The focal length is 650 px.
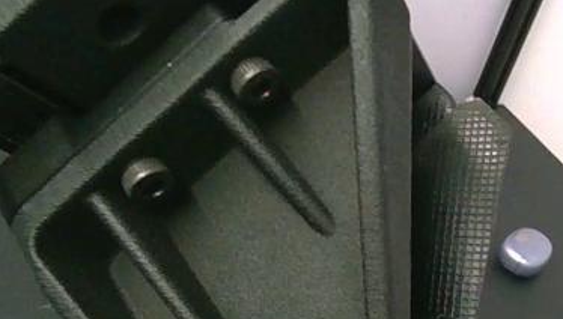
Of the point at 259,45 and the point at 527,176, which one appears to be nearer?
the point at 259,45

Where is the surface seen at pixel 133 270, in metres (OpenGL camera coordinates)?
(-0.022, -0.017, -0.104)

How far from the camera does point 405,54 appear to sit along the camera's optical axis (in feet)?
0.308

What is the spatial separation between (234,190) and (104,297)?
0.025 m

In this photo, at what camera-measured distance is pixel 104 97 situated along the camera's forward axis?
0.105m

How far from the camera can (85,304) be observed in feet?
0.328

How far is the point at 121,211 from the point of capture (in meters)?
0.102

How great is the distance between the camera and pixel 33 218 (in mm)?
103

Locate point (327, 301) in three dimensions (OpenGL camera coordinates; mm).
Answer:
(6, -20, -89)

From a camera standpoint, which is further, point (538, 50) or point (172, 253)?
point (538, 50)

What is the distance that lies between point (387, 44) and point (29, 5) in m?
0.048

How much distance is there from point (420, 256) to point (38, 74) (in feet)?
0.196

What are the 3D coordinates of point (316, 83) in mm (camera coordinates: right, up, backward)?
(6, 11, -99)

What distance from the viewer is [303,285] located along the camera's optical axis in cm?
9.1

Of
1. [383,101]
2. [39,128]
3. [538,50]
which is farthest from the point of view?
[538,50]

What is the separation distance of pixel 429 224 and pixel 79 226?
0.172 feet

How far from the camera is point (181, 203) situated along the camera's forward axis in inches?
4.08

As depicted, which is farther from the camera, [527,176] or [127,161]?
[527,176]

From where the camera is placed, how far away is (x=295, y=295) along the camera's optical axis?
0.091m

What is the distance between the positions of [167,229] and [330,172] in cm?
2.7

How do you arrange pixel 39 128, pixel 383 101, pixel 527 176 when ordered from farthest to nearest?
1. pixel 527 176
2. pixel 39 128
3. pixel 383 101

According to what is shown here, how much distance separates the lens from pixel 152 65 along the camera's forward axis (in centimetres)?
10.3
